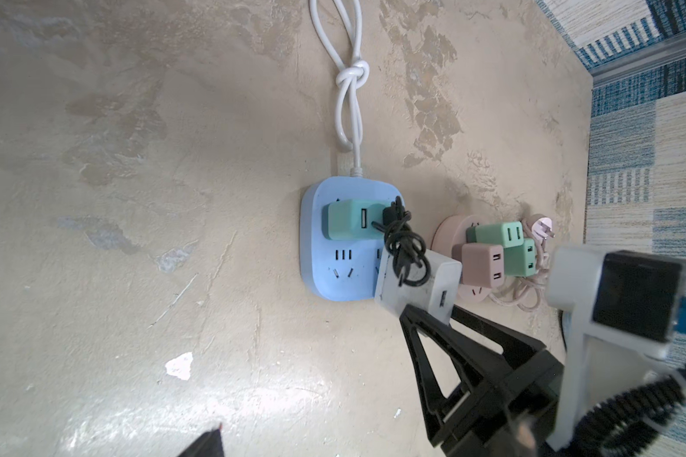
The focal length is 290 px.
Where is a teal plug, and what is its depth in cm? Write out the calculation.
Location: (352, 213)
Opposite edges: (327, 219), (382, 219)
Size in the image = 382 - 327 = 55 px
Physical size ≈ 4.4 cm
Distance = focal length · physical size / size in the image = 290 · 4.4 / 55 = 23.2 cm
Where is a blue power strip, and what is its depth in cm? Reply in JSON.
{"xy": [340, 264], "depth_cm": 25.4}
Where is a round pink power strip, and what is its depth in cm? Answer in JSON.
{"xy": [450, 235], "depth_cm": 35.5}
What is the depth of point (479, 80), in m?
0.384
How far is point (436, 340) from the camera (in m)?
0.202
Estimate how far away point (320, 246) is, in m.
0.244
